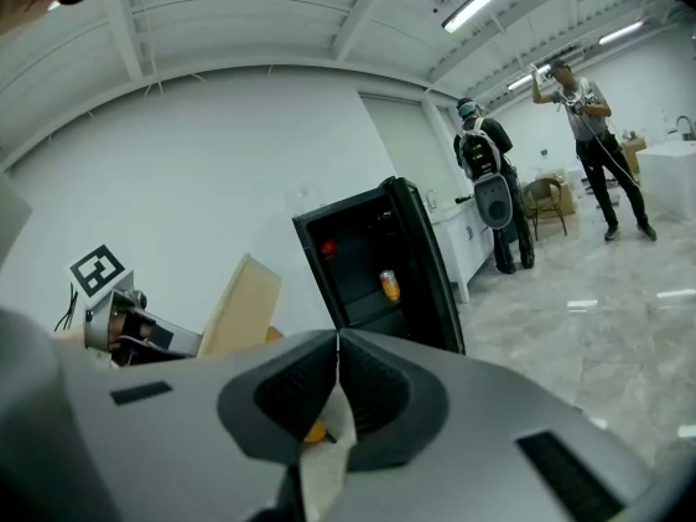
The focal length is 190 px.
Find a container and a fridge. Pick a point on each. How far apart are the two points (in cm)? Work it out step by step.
Container: pixel (238, 308), depth ≈ 13.3 cm
Fridge: pixel (368, 258), depth ≈ 92.1 cm
Offset in the image plane ≈ 24.2 cm
Depth offset = 92.1 − 13.3 = 78.8 cm
Straight-line distance = √(offset in the image plane² + depth offset²) = √(24.2² + 78.8²) = 82.4 cm
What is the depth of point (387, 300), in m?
0.893
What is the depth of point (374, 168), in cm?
179.1
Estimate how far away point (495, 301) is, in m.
1.192
